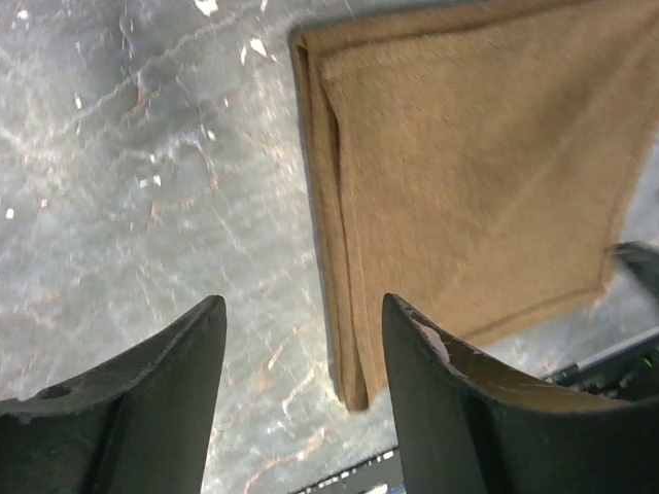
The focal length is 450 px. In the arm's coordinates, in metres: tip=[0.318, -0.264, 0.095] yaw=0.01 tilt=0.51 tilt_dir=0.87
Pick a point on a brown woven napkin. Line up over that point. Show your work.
Brown woven napkin: pixel (484, 107)
Spot straight below the gripper: (242, 207)
Gap right in the image ≈ 0.132 m
Gap up in the image ≈ 0.040 m
Image right, in the arm's axes = (cos(yaw), sin(yaw)) = (cos(0.01), sin(0.01)) = (1.000, 0.010)
Image up, in the arm's axes = (-sin(yaw), cos(yaw)) = (-0.010, 1.000)
Move = gap right * image right + gap up * image up = 0.132 * (1.000, 0.010) + 0.040 * (-0.010, 1.000) = (0.132, 0.041) m
New position = tip + move = (0.318, -0.264) + (0.132, 0.041) = (0.450, -0.223) m
Length of the move = sqrt(0.132^2 + 0.041^2) = 0.138 m
Lined up to begin with (within 0.02 m)? 0.138 >= 0.02, so no
